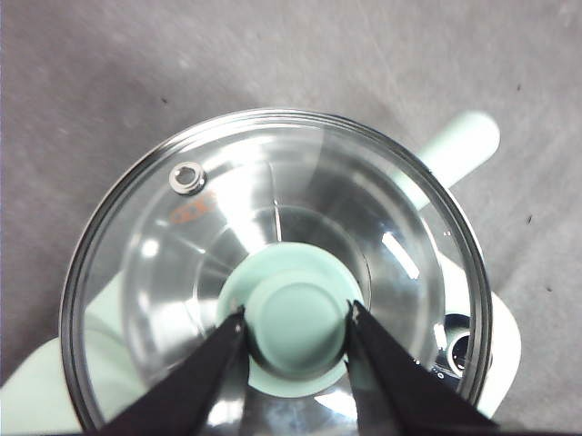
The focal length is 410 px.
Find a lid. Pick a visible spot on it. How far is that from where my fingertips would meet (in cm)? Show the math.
Where the fingertips would meet: at (301, 317), depth ≈ 12.3 cm
Lid: at (284, 213), depth ≈ 17.4 cm
Ahead = object depth - fingertip depth = 17.4 - 12.3 = 5.1 cm
Right of the fingertips ≈ -0.7 cm
Down from the fingertips ≈ -3.2 cm
Distance = sqrt(ahead^2 + right^2 + down^2) = sqrt(5.1^2 + (-0.7)^2 + (-3.2)^2) = 6.1 cm
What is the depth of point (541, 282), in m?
0.361
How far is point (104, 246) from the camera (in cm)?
15.0
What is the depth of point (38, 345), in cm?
31.7
